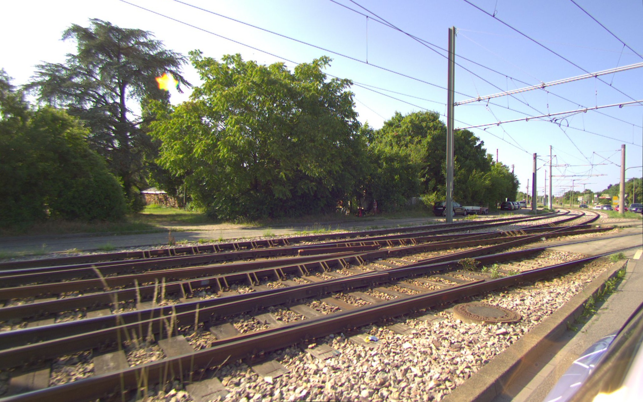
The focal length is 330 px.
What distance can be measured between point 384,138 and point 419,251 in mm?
31506

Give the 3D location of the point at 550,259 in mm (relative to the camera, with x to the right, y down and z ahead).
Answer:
(6389, 1648, 9097)

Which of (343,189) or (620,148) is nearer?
(343,189)

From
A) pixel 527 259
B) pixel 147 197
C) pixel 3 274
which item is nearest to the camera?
pixel 3 274

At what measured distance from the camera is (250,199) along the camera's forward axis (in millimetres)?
19762

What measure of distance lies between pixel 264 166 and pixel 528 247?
1274 centimetres

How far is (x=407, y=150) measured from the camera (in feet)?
126

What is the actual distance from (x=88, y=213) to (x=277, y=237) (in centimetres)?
894

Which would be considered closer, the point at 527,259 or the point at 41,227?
the point at 527,259

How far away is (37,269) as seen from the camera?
6.24m

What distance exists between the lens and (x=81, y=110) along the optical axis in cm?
2584

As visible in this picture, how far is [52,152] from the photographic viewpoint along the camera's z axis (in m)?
13.1

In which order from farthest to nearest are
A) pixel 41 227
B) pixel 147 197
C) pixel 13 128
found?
pixel 147 197 → pixel 41 227 → pixel 13 128

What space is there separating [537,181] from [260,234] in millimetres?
40035

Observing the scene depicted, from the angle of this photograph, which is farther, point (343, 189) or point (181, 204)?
point (181, 204)

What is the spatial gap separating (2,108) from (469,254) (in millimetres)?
16940

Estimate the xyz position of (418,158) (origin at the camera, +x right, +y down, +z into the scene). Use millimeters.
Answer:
(11430, -4129, 37483)

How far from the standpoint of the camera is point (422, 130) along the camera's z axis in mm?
48133

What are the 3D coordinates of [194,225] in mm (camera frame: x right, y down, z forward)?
(-6729, 1518, 18235)

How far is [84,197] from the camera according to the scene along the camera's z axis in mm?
13729

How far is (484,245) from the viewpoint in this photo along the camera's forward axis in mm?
11571

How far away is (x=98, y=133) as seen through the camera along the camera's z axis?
22.6 meters

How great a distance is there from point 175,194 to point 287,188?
27759 millimetres
